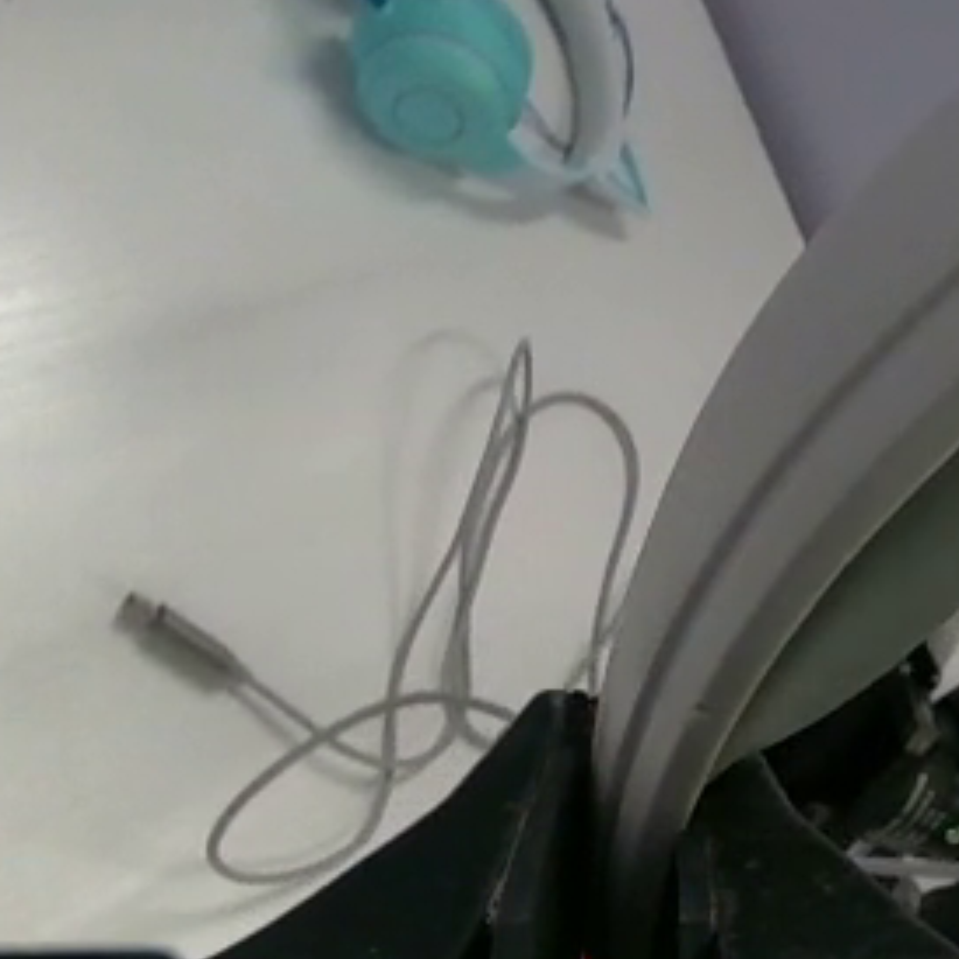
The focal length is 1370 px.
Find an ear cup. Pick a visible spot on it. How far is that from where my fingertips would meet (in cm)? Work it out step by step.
Where the fingertips would meet: pixel (631, 718), depth: about 14.9 cm
Ear cup: pixel (446, 61), depth: about 60.7 cm
Ahead = object depth - fingertip depth = 60.7 - 14.9 = 45.8 cm
Right of the fingertips: about -10.1 cm
Down from the fingertips: about -24.2 cm
Straight-line distance = sqrt(ahead^2 + right^2 + down^2) = sqrt(45.8^2 + (-10.1)^2 + (-24.2)^2) = 52.8 cm
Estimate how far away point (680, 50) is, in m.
0.848
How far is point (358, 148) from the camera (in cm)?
64.7
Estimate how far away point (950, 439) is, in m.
0.091
